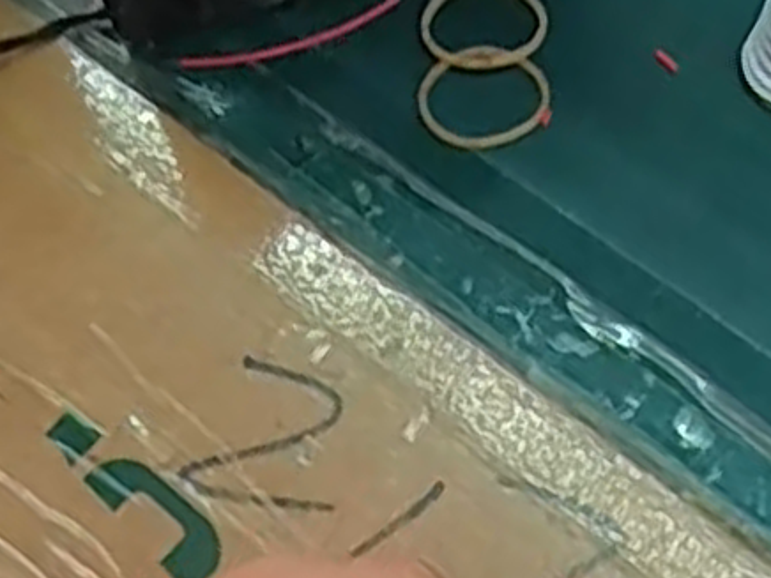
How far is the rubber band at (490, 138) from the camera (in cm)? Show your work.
Edge pixels: (416, 105), (549, 103)
Real span ~ 3.3 cm
Apparent span = sqrt((549 - 416)**2 + (105 - 103)**2) = 133 px
Focal length ~ 1210 px
Depth = focal length * real span / apparent span = 1210 * 3.3 / 133 = 30.0 cm
